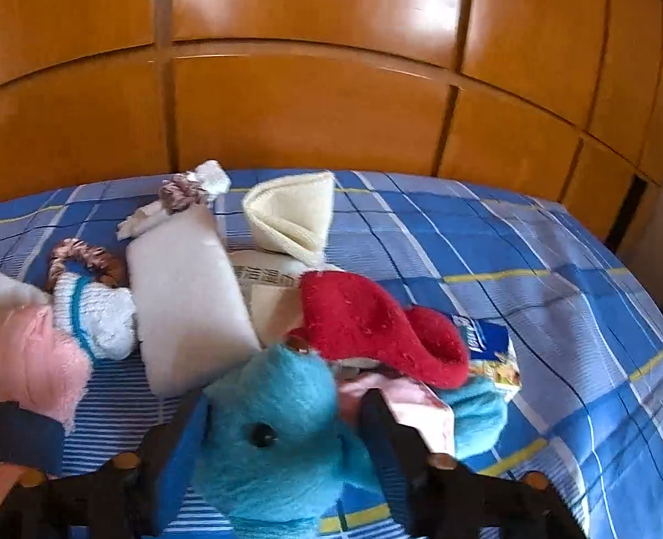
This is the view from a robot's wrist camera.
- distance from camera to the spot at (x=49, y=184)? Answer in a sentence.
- The spot at (x=49, y=184) appears at a camera distance of 32.6cm.
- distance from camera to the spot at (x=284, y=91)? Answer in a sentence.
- The spot at (x=284, y=91) appears at a camera distance of 37.6cm.
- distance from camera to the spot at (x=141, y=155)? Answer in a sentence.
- The spot at (x=141, y=155) appears at a camera distance of 36.3cm.
